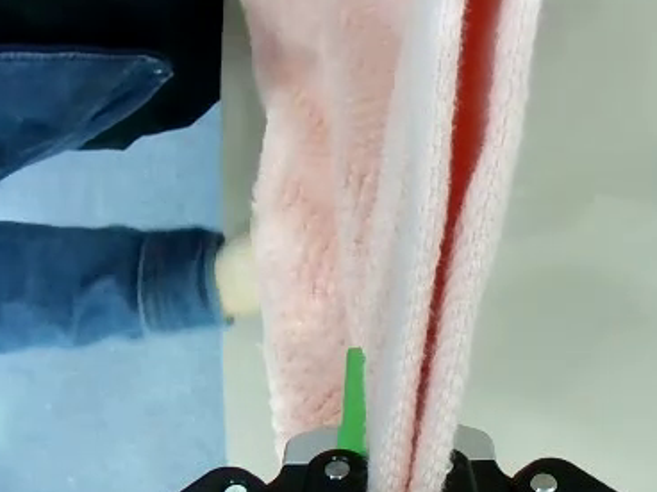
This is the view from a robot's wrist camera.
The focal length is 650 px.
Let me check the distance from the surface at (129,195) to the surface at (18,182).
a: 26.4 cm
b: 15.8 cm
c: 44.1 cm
c: 44.1 cm
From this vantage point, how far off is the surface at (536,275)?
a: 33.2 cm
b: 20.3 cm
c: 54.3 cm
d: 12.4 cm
c: 54.3 cm
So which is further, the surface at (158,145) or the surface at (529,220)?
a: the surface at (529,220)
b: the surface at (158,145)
b: the surface at (158,145)
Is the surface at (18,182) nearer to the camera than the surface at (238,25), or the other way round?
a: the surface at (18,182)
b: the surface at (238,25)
b: the surface at (238,25)
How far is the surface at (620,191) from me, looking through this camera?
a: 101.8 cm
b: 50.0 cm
b: 50.0 cm
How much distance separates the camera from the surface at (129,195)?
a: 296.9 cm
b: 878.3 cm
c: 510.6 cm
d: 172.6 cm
d: 172.6 cm
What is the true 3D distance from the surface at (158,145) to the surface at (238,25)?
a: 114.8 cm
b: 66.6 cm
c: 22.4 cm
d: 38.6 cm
a: 114.8 cm
